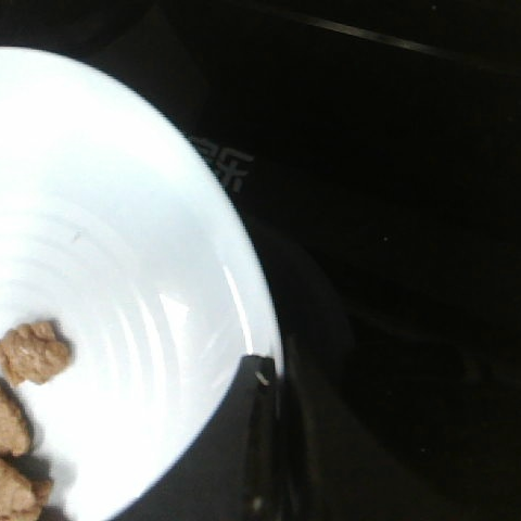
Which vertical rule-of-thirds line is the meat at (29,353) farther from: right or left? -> Right.
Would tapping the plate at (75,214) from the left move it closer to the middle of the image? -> Yes.
